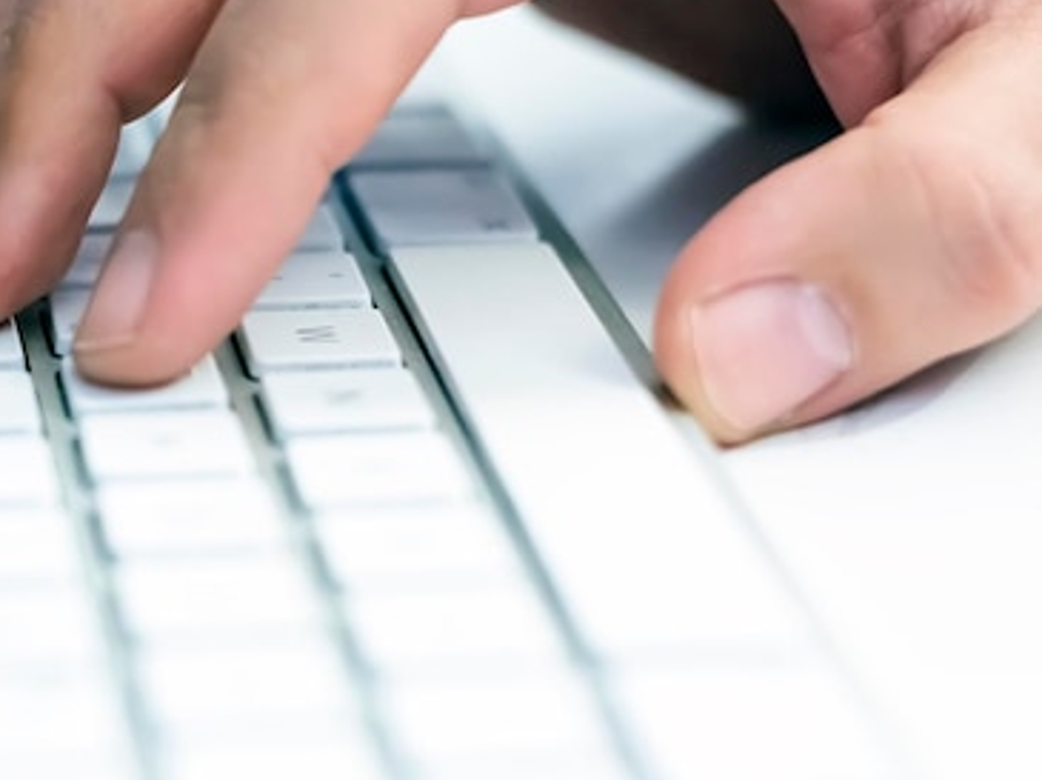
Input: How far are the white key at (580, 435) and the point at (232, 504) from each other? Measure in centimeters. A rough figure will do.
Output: approximately 4 cm
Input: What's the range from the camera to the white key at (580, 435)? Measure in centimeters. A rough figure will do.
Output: approximately 34 cm
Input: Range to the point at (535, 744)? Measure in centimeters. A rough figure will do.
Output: approximately 30 cm
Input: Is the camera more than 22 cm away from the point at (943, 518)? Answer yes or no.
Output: yes
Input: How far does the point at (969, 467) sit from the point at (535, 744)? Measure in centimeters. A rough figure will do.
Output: approximately 7 cm
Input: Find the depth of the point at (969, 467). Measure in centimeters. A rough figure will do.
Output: approximately 35 cm
